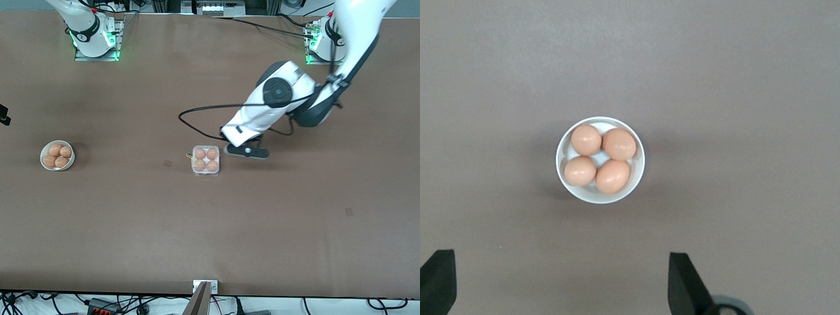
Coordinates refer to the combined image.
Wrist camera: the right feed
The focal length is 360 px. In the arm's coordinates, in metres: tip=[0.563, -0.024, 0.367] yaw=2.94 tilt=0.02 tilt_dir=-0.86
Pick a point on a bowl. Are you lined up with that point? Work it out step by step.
Bowl: pixel (598, 196)
Spot straight below the gripper: (583, 148)
Gap right in the picture ≈ 0.020 m
Gap up in the picture ≈ -0.067 m
Picture right, in the arm's axes = (cos(yaw), sin(yaw)) = (cos(2.94), sin(2.94)) = (-0.980, 0.200)
Picture up, in the arm's axes = (-sin(yaw), cos(yaw)) = (-0.200, -0.980)
Move = gap right × picture right + gap up × picture up = 0.020 × (-0.980, 0.200) + (-0.067) × (-0.200, -0.980) = (-0.006, 0.070) m
Target = tip + move = (0.563, -0.024) + (-0.006, 0.070) = (0.557, 0.046) m
Length of the move = √((-0.006)² + 0.070²) = 0.070 m
Lined up (within 0.02 m)? 0.070 ≥ 0.02, so no
